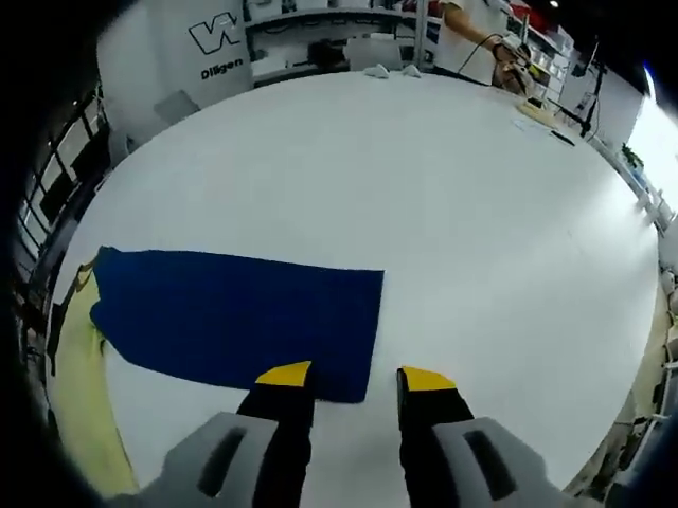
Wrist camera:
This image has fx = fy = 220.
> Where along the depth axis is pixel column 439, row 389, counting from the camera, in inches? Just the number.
3.2
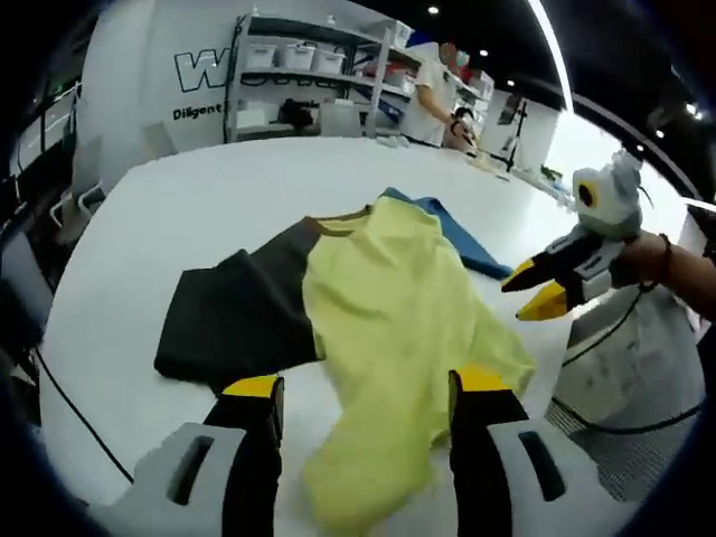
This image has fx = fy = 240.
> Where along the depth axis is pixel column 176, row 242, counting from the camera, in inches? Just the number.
9.9
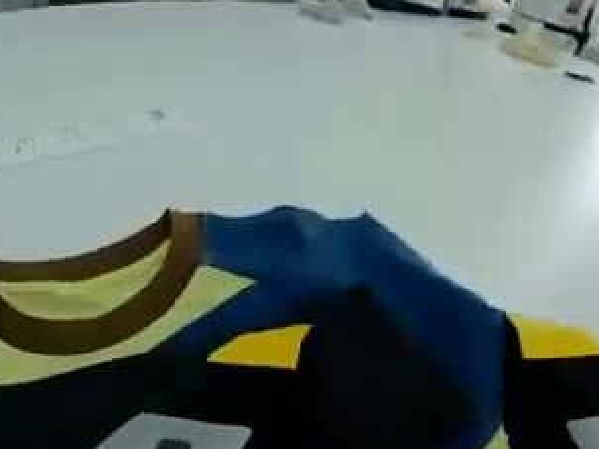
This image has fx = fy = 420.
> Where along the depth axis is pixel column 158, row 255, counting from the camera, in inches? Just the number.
8.4
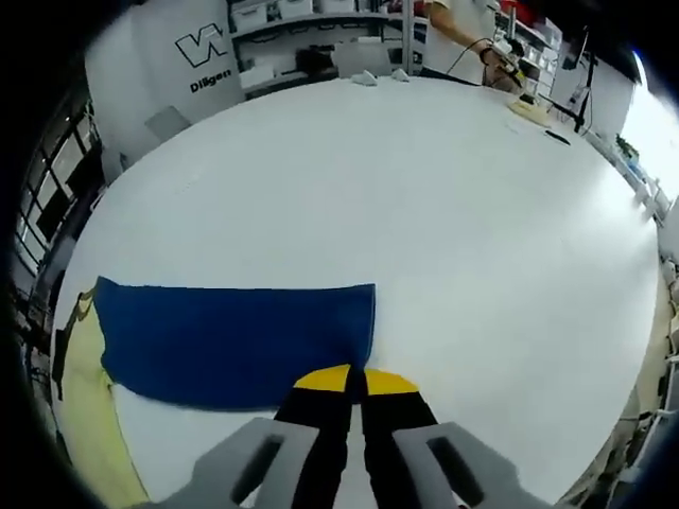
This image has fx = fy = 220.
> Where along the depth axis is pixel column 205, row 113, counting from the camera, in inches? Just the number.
61.6
